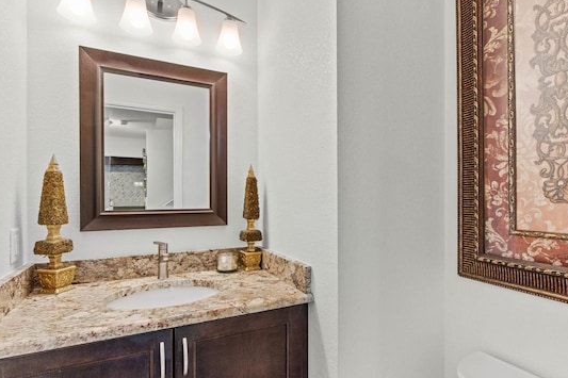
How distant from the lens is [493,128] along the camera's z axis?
1.16 metres

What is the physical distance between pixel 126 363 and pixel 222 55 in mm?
1413

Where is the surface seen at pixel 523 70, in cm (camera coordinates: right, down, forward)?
(81, -40, 107)

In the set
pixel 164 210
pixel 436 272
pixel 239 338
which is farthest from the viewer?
pixel 164 210

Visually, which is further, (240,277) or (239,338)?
(240,277)

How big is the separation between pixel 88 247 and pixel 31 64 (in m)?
0.78

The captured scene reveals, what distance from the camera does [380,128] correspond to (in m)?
1.20

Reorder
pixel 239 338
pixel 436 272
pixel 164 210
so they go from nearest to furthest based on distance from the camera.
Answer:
pixel 239 338 < pixel 436 272 < pixel 164 210

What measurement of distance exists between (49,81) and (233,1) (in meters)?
0.96

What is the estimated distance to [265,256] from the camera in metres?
1.59

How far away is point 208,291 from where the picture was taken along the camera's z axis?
141cm

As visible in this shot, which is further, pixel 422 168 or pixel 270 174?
pixel 270 174

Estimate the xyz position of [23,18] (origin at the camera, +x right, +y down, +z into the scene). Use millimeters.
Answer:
(-1020, -669, 1320)

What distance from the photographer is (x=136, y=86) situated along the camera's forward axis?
1.54 meters

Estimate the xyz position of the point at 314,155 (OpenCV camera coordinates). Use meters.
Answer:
(0.12, -0.13, 1.24)

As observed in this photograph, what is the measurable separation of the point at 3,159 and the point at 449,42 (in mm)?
1725

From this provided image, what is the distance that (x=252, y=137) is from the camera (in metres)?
1.75

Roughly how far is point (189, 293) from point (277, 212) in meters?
0.53

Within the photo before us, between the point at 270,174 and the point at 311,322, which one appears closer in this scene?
the point at 311,322

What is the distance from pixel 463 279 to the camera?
1.27 metres

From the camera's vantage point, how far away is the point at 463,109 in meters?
1.27

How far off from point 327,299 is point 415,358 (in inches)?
18.6

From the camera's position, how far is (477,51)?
3.98 ft
